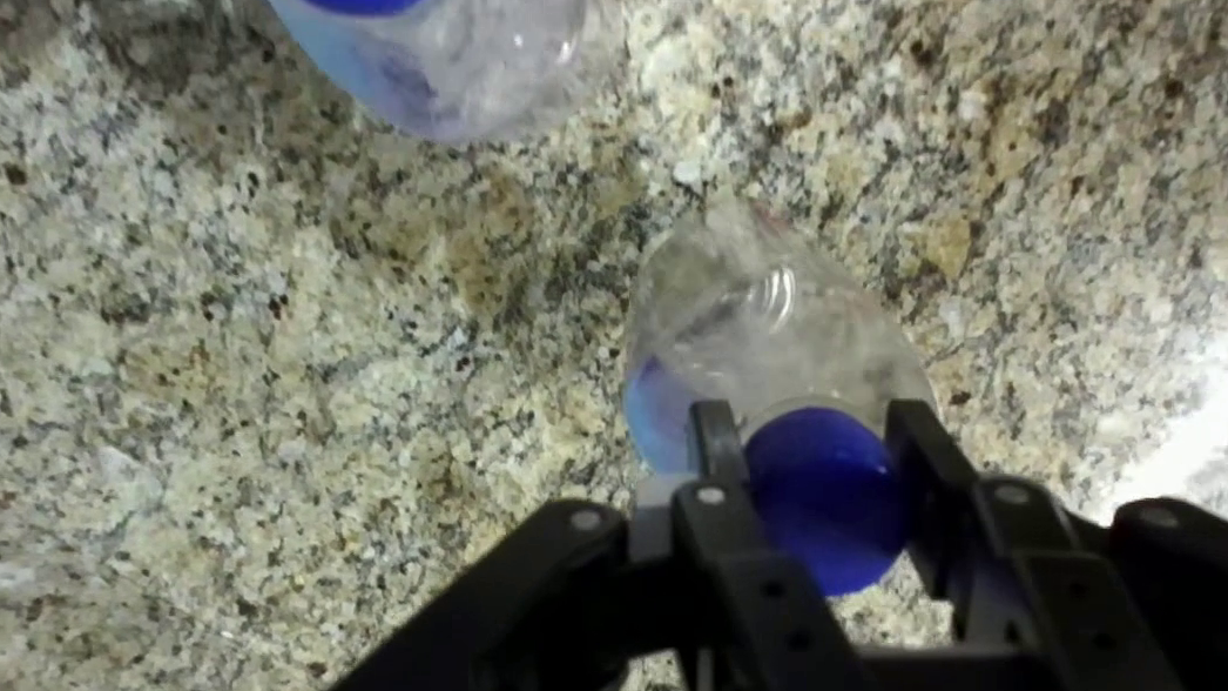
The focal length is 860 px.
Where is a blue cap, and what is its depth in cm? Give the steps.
Pixel: (825, 483)
Edge pixels: (791, 412), (867, 585)
Apparent span = sqrt((867 - 791)^2 + (585 - 412)^2) = 189 px
Physical span: about 3.3 cm
Depth = focal length * physical span / apparent span = 860 * 3.3 / 189 = 15.0 cm
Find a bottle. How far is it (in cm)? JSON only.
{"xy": [471, 42], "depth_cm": 17.6}
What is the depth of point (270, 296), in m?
0.34
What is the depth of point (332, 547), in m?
0.37
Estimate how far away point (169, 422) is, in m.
0.35
